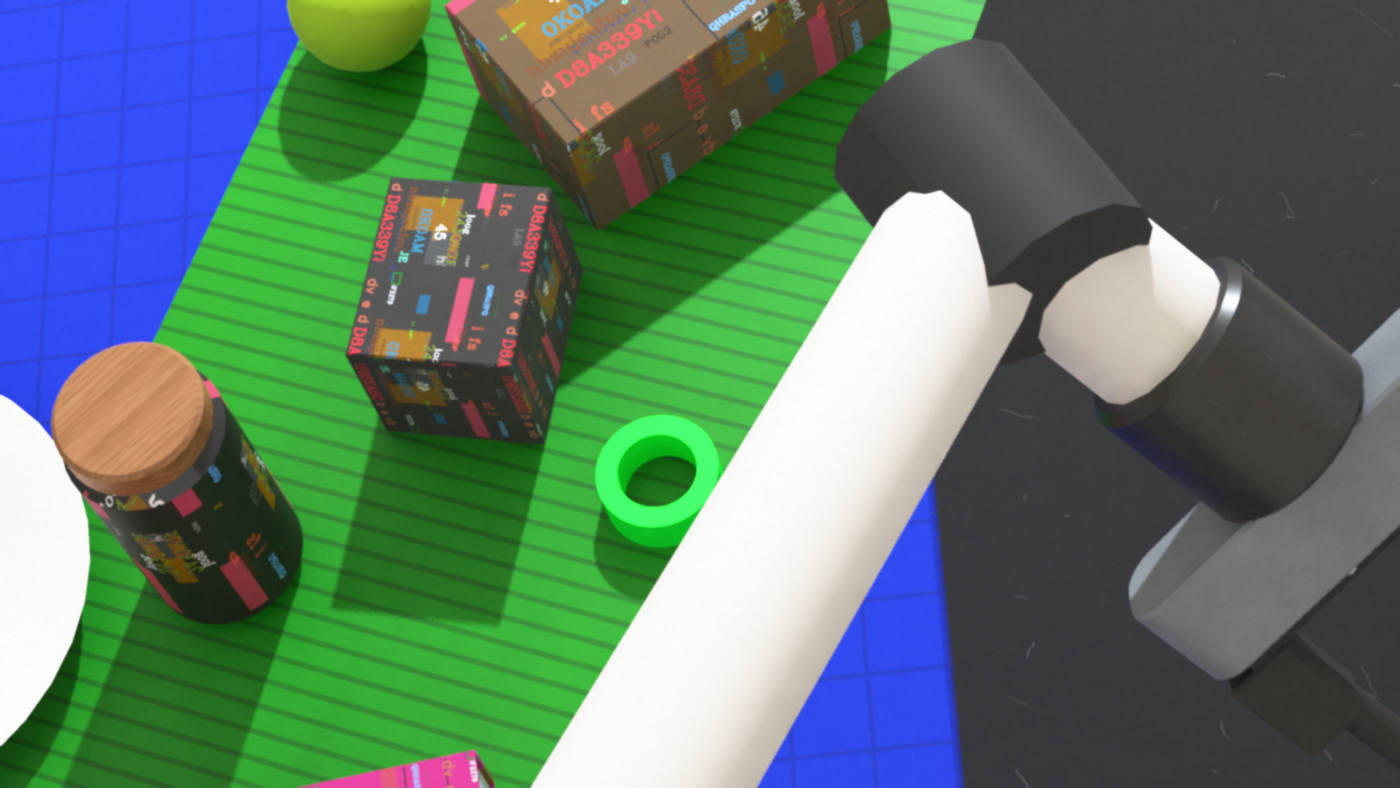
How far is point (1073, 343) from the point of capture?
2.947 feet

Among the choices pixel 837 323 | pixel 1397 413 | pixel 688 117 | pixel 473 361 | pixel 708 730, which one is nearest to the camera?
pixel 708 730

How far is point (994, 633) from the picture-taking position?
2.068 m

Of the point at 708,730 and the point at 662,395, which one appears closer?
the point at 708,730

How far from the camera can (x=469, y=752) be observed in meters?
1.110

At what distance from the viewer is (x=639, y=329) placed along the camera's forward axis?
1.223m

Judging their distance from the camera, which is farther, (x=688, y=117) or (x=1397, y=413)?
(x=688, y=117)

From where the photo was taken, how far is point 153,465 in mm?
1077

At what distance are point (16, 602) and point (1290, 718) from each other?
521 mm

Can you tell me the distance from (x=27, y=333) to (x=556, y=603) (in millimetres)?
273

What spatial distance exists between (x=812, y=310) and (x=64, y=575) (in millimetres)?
318

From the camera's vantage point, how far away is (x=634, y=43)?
1208mm

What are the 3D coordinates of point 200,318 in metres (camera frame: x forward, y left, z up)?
(1.260, 0.211, 0.032)

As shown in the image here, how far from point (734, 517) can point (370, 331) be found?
0.381 metres

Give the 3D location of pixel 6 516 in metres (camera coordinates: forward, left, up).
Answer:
(1.220, 0.283, -0.050)

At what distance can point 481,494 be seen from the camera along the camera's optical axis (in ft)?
3.933

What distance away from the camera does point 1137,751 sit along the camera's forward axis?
6.599ft
